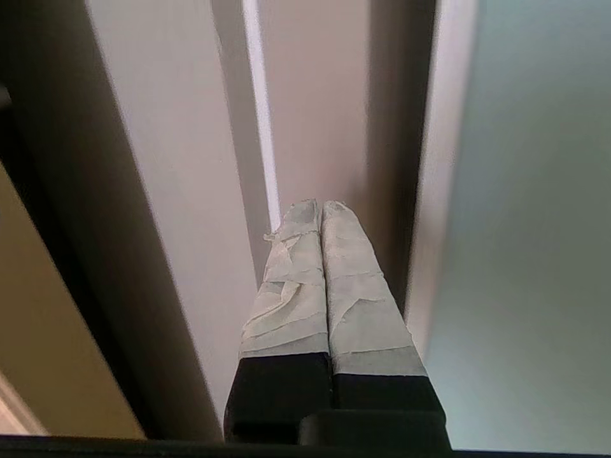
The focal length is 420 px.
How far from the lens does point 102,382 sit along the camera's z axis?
21.8 centimetres

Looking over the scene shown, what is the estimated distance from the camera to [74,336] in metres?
0.197

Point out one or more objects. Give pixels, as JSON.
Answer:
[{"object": "pale wardrobe side panel", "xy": [166, 178]}, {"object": "sliding wardrobe door", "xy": [562, 210]}]

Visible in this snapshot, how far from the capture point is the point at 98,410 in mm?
220

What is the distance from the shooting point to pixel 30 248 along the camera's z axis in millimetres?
168

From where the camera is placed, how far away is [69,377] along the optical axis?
0.198m

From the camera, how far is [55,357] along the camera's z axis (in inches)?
7.46

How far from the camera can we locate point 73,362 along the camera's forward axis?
0.654 feet

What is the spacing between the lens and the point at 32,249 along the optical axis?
16.8 centimetres
